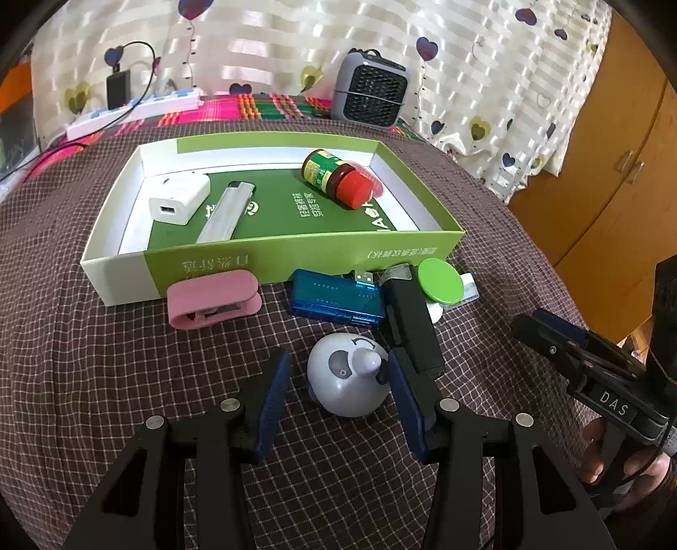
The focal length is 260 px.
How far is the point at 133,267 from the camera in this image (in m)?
0.094

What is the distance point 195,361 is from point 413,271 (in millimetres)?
127

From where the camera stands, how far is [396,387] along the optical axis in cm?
9.5

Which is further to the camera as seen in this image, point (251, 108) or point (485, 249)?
point (251, 108)

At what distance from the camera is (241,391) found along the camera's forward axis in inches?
3.16

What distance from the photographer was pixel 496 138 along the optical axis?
1.897ft

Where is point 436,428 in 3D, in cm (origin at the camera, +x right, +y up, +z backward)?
(3.1, -4.7, -6.7)

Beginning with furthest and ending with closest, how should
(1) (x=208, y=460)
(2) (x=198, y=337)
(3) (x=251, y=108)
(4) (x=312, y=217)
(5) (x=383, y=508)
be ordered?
1. (3) (x=251, y=108)
2. (4) (x=312, y=217)
3. (2) (x=198, y=337)
4. (5) (x=383, y=508)
5. (1) (x=208, y=460)

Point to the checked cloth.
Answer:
(83, 381)

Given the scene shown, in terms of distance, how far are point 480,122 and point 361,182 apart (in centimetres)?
65.2

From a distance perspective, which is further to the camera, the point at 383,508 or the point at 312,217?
the point at 312,217

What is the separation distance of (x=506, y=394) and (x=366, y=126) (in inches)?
15.86

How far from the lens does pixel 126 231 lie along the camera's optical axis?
13.8cm

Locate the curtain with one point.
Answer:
(487,62)

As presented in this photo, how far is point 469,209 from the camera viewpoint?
29.6cm

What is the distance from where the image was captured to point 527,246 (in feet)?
0.955

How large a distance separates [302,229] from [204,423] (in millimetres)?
143

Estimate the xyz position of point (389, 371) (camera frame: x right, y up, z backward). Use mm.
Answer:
(22, -41, -105)

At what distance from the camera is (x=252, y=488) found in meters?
0.077
